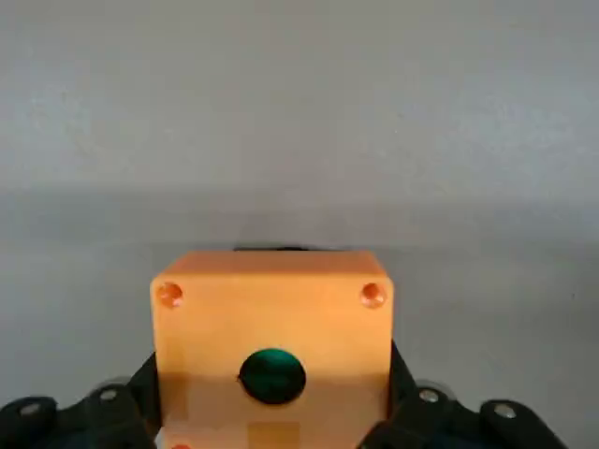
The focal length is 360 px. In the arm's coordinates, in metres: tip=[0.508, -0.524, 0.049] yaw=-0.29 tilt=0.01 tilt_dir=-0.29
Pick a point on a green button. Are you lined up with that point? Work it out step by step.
Green button: pixel (271, 376)
Going straight down, the gripper lands at: (281, 347)
Gap right in the picture ≈ -0.002 m
Gap up in the picture ≈ 0.006 m, ignoring height (the point only appears below the landing spot because of the viewpoint)
Picture right, in the arm's axes = (cos(yaw), sin(yaw)) = (cos(-0.29), sin(-0.29)) = (0.958, -0.286)
Picture up, in the arm's axes = (-sin(yaw), cos(yaw)) = (0.286, 0.958)
Move = gap right · picture right + gap up · picture up = -0.002 · (0.958, -0.286) + 0.006 · (0.286, 0.958) = (0.000, 0.006) m
New position = tip + move = (0.508, -0.524) + (0.000, 0.006) = (0.508, -0.518) m
Distance to move = √(0.000² + 0.006²) = 0.006 m
Lined up (within 0.02 m)? 0.006 < 0.02, so yes
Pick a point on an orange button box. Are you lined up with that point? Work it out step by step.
Orange button box: pixel (211, 328)
Going straight down, the gripper lands at: (281, 347)
Gap right in the picture ≈ -0.022 m
Gap up in the picture ≈ 0.024 m
Picture right, in the arm's axes = (cos(yaw), sin(yaw)) = (cos(-0.29), sin(-0.29)) = (0.958, -0.286)
Picture up, in the arm's axes = (-sin(yaw), cos(yaw)) = (0.286, 0.958)
Move = gap right · picture right + gap up · picture up = -0.022 · (0.958, -0.286) + 0.024 · (0.286, 0.958) = (-0.014, 0.029) m
New position = tip + move = (0.508, -0.524) + (-0.014, 0.029) = (0.494, -0.495) m
Distance to move = √((-0.014)² + 0.029²) = 0.032 m
Lined up (within 0.02 m)? 0.032 ≥ 0.02, so no
